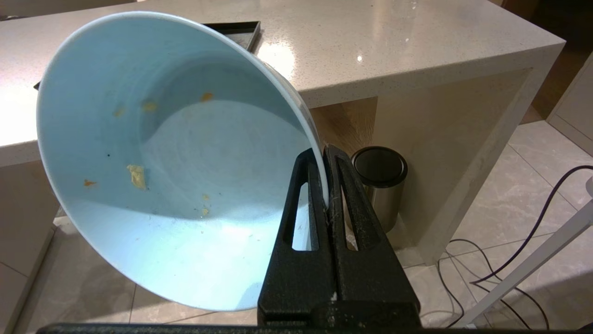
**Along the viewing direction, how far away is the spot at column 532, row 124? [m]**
Around 1.611 m

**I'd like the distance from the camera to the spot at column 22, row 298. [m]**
Around 1.105 m

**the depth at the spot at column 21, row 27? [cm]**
Around 77.1 cm

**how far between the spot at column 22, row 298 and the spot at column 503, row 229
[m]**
Around 1.881 m

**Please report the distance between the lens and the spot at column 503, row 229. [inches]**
Around 47.8 in

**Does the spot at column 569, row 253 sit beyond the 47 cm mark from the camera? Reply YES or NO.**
YES

